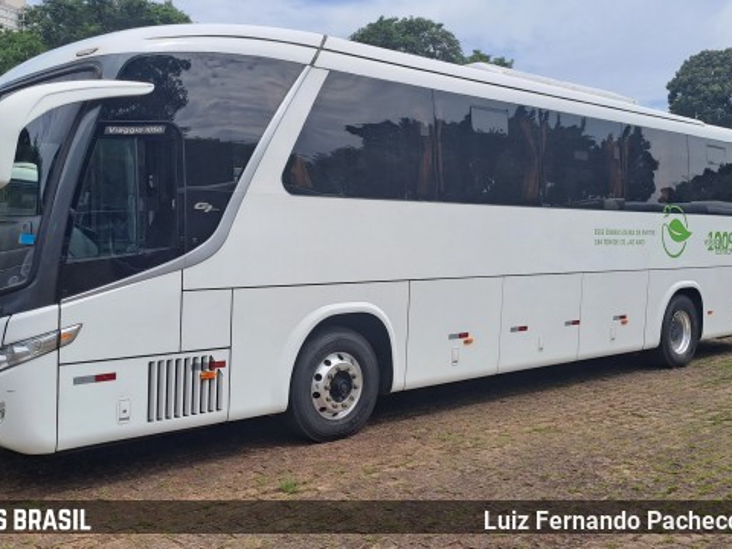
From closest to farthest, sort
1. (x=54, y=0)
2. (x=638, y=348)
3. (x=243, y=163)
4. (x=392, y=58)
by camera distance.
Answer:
(x=243, y=163) < (x=392, y=58) < (x=638, y=348) < (x=54, y=0)

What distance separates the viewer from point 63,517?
203 inches

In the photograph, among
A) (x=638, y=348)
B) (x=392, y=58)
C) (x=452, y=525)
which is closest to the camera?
(x=452, y=525)

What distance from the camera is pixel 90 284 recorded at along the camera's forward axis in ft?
18.1

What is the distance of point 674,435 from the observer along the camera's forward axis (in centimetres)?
747

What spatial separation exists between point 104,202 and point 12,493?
2163mm

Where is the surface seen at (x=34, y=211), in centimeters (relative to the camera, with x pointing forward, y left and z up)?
(545, 228, 44)

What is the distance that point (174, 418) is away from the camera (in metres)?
5.92

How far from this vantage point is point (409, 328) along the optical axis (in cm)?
759

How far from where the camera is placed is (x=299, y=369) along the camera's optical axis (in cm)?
674

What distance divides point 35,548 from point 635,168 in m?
8.52

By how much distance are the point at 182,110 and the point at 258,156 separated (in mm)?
720

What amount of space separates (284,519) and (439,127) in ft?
14.0

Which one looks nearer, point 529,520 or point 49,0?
point 529,520

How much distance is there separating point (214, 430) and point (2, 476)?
6.50 feet

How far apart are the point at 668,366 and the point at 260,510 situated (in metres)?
7.86

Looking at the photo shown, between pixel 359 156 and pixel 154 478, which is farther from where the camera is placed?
pixel 359 156

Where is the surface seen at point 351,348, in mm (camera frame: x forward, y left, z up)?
(7100, 130, -656)

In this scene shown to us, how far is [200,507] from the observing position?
17.7 feet

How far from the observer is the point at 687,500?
568 cm

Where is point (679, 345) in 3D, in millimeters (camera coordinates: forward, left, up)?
(11615, -4504, -1020)

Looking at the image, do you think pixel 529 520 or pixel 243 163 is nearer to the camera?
pixel 529 520

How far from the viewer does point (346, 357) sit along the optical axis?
710 centimetres
